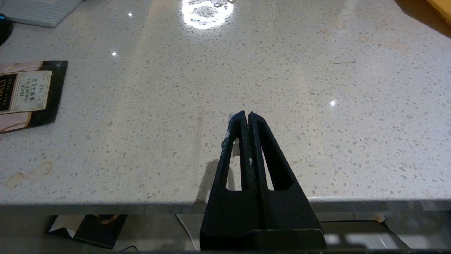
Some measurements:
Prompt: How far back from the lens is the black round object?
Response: 28.9cm

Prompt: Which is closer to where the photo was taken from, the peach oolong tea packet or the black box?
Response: The peach oolong tea packet

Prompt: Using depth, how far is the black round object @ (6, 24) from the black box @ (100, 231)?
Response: 74.5cm

